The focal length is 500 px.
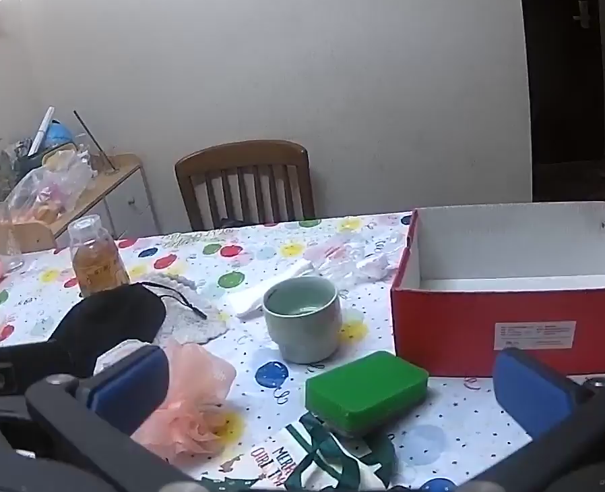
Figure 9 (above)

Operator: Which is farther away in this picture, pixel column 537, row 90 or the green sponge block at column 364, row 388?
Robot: pixel column 537, row 90
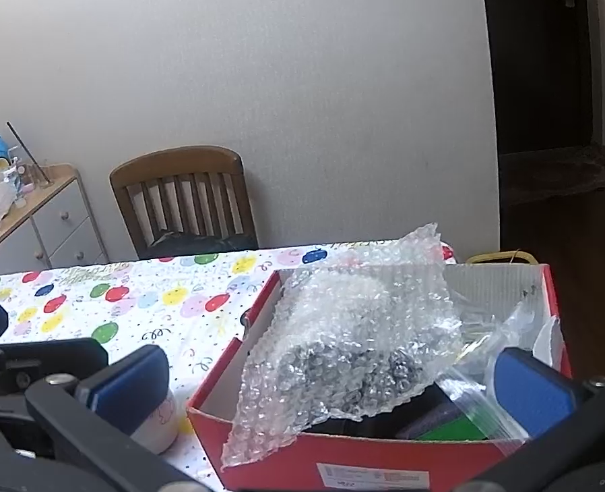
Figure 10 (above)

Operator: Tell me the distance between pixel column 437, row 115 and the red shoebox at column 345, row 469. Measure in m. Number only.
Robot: 1.18
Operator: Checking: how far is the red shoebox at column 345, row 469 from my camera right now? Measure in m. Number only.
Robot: 0.32
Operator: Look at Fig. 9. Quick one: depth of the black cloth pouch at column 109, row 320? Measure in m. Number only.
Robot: 0.58
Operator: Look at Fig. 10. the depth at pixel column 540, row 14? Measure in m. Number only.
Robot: 2.47
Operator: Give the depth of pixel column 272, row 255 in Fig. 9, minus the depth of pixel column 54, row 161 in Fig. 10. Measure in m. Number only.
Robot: -0.63
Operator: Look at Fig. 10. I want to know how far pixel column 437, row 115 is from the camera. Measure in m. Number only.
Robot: 1.33
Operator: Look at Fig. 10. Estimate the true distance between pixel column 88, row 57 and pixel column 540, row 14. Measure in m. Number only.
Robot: 2.47
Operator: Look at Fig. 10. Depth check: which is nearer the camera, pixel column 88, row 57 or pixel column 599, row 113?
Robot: pixel column 88, row 57
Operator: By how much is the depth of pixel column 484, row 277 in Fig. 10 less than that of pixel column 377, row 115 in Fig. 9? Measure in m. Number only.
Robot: 1.03
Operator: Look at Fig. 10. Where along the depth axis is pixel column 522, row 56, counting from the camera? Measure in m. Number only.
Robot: 2.60
